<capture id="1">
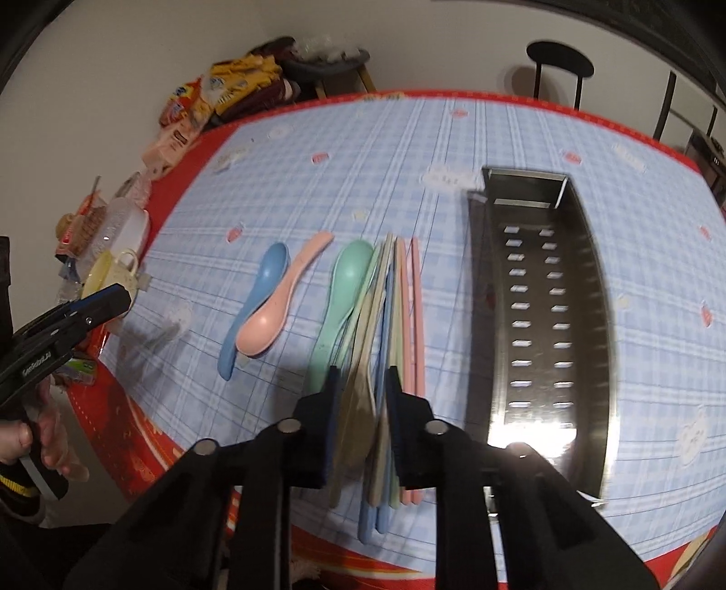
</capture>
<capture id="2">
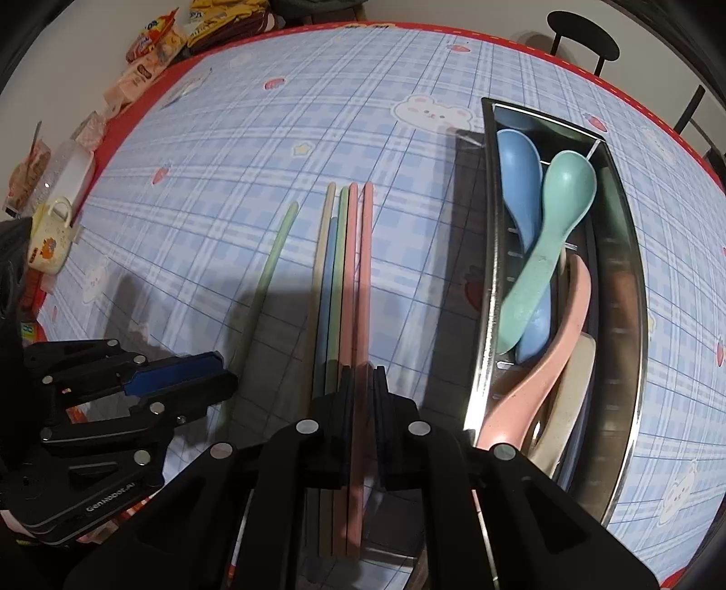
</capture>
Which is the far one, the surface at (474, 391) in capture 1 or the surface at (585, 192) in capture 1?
The surface at (585, 192) in capture 1.

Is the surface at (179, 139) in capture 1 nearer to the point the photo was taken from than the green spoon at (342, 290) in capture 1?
No.

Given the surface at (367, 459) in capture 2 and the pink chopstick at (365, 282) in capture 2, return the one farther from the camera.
The pink chopstick at (365, 282) in capture 2.

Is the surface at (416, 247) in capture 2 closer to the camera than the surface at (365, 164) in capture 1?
Yes.

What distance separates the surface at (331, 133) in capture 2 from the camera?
19.1 centimetres.

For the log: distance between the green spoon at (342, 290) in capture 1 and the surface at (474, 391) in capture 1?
13.9 centimetres.

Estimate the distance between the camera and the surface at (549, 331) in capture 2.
11.4 centimetres.

